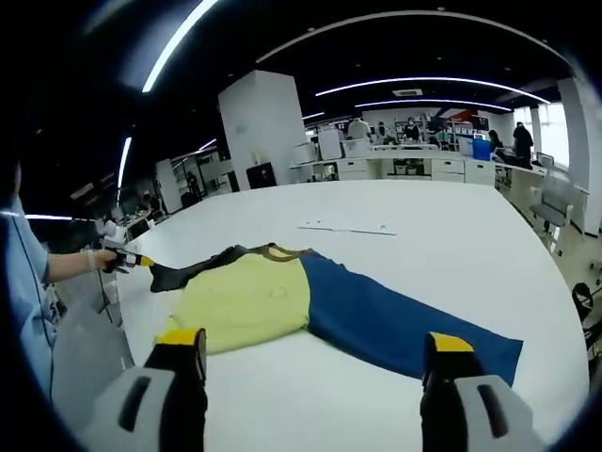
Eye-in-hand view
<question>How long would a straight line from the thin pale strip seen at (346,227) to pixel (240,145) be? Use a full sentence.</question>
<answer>The 3D distance between the thin pale strip seen at (346,227) and pixel (240,145) comes to 2966mm.</answer>
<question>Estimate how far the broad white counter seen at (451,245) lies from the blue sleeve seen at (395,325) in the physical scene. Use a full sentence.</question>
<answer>The blue sleeve seen at (395,325) and the broad white counter seen at (451,245) sit about 253mm from each other.</answer>
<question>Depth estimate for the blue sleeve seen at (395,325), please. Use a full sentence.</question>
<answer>The camera's distance to the blue sleeve seen at (395,325) comes out to 231mm.</answer>
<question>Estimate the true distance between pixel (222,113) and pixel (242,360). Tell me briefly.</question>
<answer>Between pixel (222,113) and pixel (242,360), the distance is 3726mm.</answer>
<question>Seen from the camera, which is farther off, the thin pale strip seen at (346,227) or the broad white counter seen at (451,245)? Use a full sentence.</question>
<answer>Between the thin pale strip seen at (346,227) and the broad white counter seen at (451,245), the object deeper in the scene is the thin pale strip.</answer>
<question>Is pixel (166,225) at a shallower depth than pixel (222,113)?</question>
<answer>yes</answer>
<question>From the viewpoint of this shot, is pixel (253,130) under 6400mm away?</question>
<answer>yes</answer>
